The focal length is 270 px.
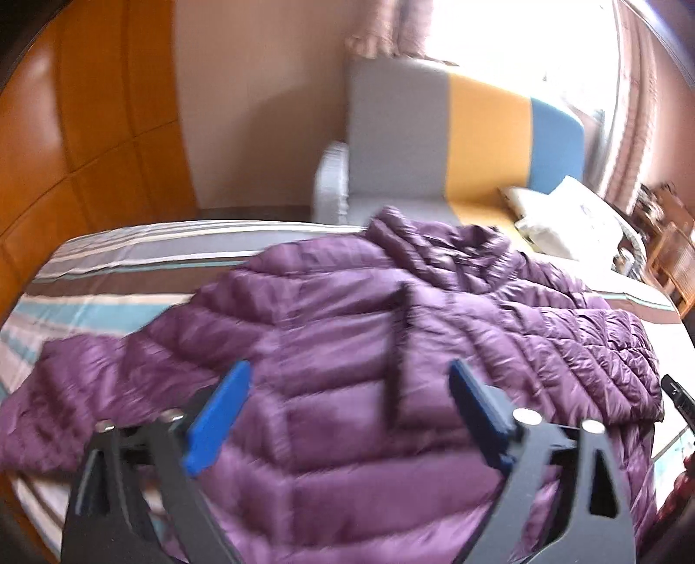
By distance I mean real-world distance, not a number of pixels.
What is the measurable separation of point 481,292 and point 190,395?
0.885 feet

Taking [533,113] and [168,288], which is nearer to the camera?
[168,288]

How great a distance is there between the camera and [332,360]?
0.181 metres

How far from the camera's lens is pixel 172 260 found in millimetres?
308

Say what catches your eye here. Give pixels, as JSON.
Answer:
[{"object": "striped bed", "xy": [100, 277]}]

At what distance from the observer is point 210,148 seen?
1.164 meters

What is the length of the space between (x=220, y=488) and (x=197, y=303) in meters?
0.162

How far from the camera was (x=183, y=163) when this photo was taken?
1170 millimetres

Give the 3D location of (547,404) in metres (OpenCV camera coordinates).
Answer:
(0.143, 0.082, 0.136)

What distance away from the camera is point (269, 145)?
115.5cm

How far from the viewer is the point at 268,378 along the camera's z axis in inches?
6.66

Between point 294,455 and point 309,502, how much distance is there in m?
0.032

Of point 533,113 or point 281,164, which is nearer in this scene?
point 533,113

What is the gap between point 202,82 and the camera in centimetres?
89.5

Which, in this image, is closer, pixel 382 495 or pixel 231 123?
pixel 382 495

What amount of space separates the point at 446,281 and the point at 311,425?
0.573 feet

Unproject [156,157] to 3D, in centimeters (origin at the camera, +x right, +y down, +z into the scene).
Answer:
(-92.7, -65.0, 93.6)

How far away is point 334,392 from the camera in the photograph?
0.541 ft
